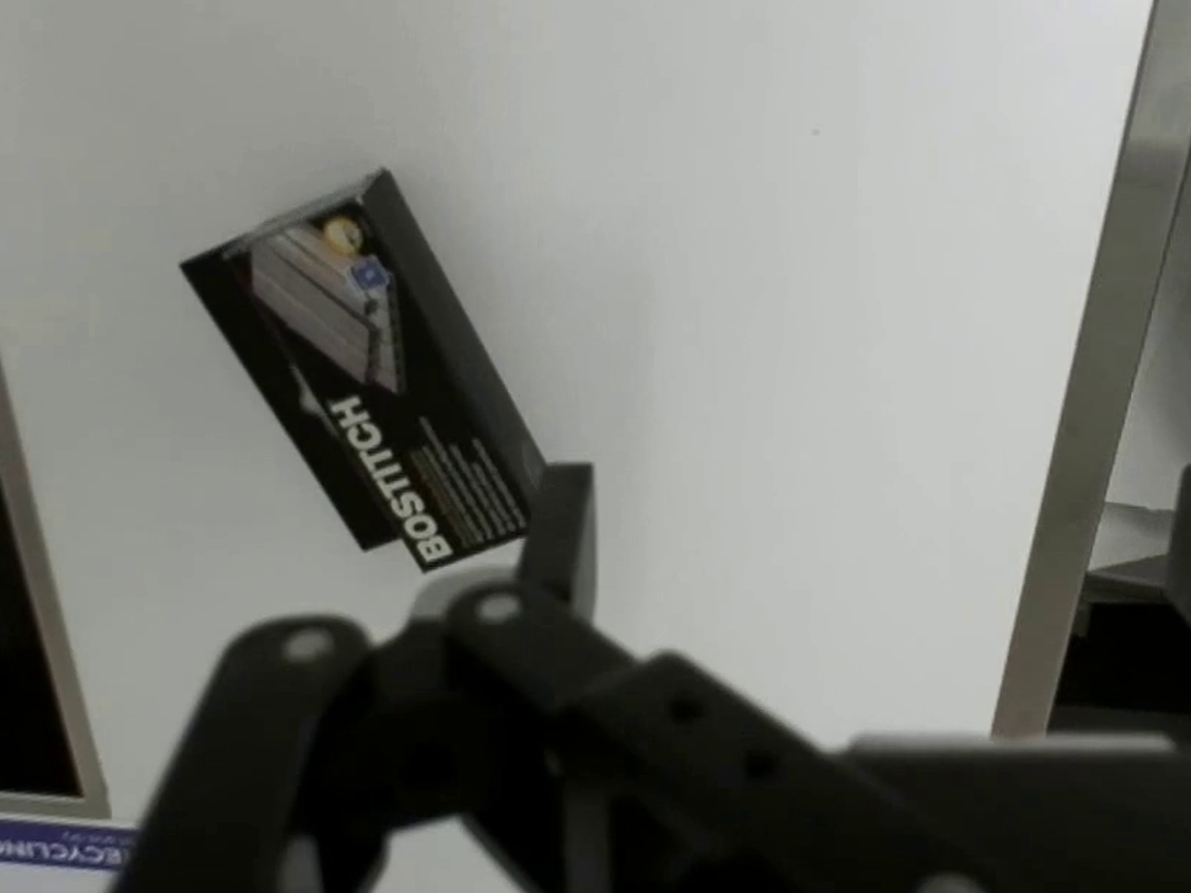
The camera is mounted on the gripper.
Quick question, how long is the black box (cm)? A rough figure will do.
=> 11 centimetres
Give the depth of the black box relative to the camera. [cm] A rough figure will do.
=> 28 centimetres
